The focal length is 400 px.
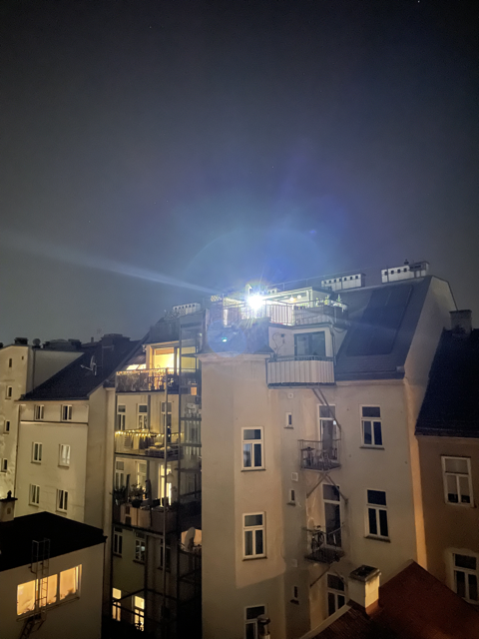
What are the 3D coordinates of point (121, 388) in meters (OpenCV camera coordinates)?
(-6.81, 3.99, 23.30)

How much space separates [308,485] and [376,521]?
9.81ft

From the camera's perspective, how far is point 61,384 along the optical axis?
30016mm

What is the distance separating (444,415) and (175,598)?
15648 mm

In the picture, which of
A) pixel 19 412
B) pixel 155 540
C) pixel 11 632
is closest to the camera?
pixel 11 632

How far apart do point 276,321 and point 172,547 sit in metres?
13.2

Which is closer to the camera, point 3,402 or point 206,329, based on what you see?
point 206,329

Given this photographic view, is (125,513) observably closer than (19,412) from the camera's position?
Yes

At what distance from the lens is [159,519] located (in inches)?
795

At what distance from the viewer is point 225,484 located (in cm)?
1689

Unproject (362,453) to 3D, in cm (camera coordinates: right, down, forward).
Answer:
(505, 550, 1656)

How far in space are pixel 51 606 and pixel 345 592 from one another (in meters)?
11.5

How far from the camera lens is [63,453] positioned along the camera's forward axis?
26172 mm

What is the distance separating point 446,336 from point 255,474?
11292mm

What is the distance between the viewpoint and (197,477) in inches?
864

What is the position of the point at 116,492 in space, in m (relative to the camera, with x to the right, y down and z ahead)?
(-7.37, 10.35, 24.17)

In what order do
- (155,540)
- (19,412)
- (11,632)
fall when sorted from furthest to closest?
(19,412) > (155,540) > (11,632)

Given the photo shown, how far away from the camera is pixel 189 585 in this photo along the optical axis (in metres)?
20.8

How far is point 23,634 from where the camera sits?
1429 cm

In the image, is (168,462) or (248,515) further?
(168,462)

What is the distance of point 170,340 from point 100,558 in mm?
11872

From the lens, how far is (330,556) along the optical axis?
645 inches

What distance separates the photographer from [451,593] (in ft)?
44.2
